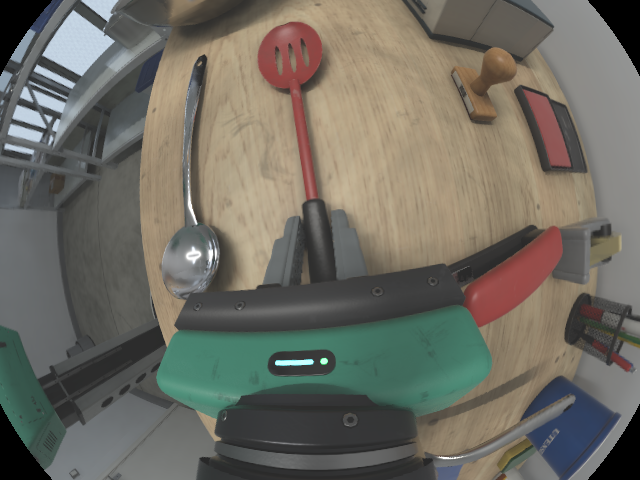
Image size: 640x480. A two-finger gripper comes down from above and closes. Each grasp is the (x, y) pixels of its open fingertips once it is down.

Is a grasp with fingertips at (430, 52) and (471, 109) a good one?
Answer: No

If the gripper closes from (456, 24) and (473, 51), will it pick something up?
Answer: No

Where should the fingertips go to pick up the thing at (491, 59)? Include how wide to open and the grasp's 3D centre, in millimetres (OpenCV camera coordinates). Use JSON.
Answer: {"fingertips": [[463, 55], [515, 91]], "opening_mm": 58, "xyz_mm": [149, -146, 106]}

